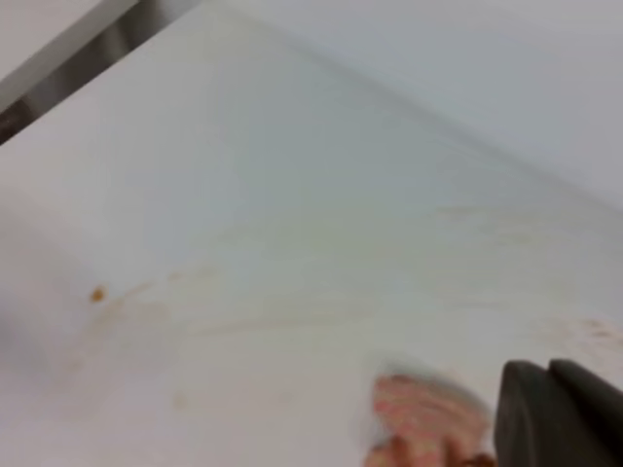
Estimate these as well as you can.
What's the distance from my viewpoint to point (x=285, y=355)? 47.0 centimeters
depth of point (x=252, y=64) 65.1 centimeters
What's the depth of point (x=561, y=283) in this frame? 48.7 centimeters
